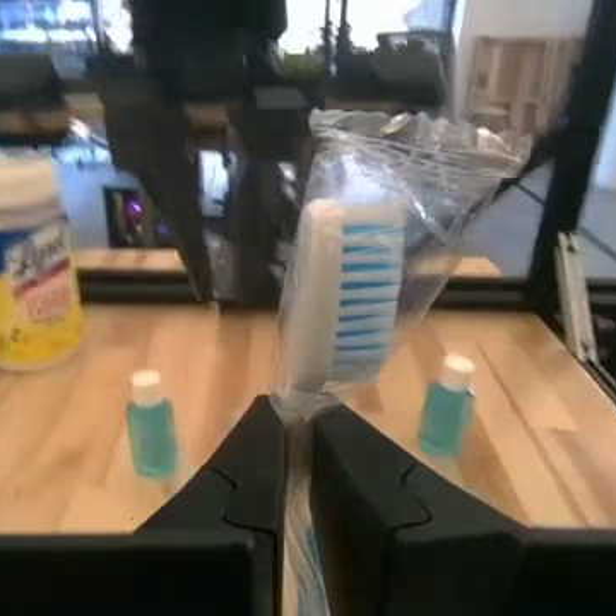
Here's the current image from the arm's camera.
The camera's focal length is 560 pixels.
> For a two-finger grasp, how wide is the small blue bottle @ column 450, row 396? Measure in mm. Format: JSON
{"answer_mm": 37}
